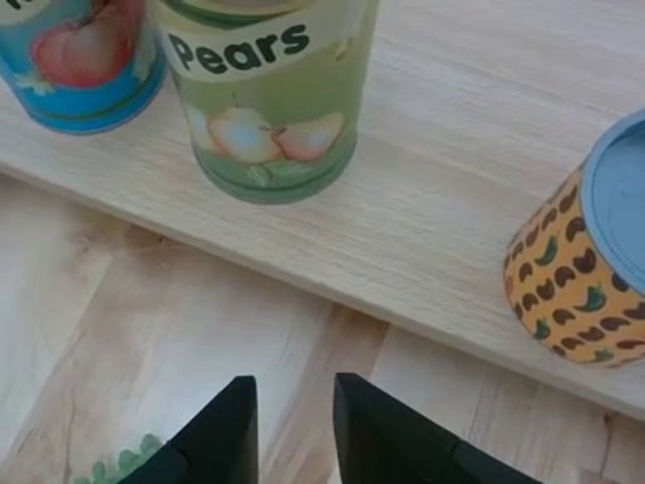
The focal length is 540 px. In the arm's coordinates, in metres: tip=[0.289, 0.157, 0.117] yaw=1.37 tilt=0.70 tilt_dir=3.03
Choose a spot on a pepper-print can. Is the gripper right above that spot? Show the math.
Pepper-print can: pixel (640, 256)
Spot straight below the gripper: (292, 452)
Offset right in the picture ≈ 0.095 m
Offset up in the picture ≈ 0.042 m
Picture right, in the arm's axes = (cos(yaw), sin(yaw)) = (cos(1.37), sin(1.37)) = (0.199, 0.980)
Picture up, in the arm's axes = (-sin(yaw), cos(yaw)) = (-0.980, 0.199)
Move = offset right × picture right + offset up × picture up = 0.095 × (0.199, 0.980) + 0.042 × (-0.980, 0.199) = (-0.022, 0.101) m
Goal = tip + move = (0.289, 0.157) + (-0.022, 0.101) = (0.267, 0.258) m
Length of the move = √((-0.022)² + 0.101²) = 0.103 m
Lined up (within 0.02 m)? 0.103 ≥ 0.02, so no
